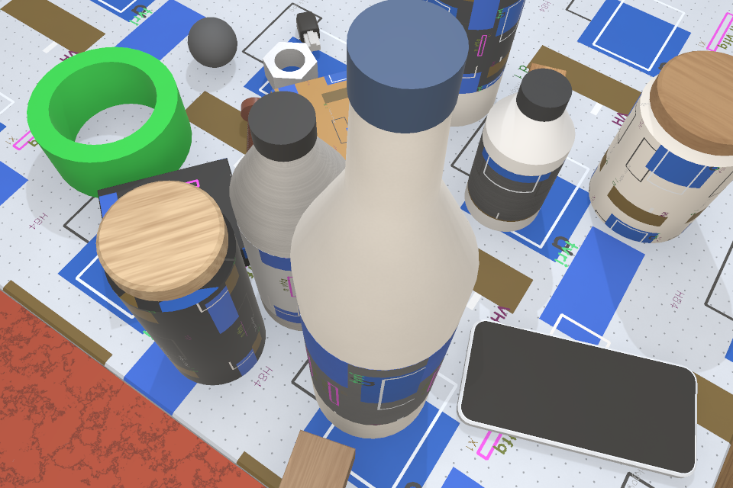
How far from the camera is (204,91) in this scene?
1.753ft

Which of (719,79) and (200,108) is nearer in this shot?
(719,79)

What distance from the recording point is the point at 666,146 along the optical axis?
38.9cm

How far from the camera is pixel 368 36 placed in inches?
6.27

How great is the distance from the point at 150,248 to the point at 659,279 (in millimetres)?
352

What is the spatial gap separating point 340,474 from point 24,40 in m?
0.455

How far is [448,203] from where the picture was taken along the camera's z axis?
22.4 cm

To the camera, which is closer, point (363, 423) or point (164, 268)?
point (164, 268)

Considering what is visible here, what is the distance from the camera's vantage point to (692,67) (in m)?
0.394

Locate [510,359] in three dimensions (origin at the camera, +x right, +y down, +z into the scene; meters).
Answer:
(0.095, 0.076, 0.426)

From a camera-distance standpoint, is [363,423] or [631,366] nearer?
[363,423]

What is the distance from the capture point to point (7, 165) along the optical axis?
49.6 centimetres

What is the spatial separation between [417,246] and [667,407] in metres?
0.284

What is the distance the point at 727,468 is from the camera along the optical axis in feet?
3.263

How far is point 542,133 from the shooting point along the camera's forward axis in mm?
392

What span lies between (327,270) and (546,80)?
0.221 meters

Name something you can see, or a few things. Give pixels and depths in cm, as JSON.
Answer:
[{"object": "ball", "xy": [212, 42], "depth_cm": 51.4}]

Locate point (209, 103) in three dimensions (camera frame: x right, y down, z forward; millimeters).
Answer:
(-128, -115, 529)
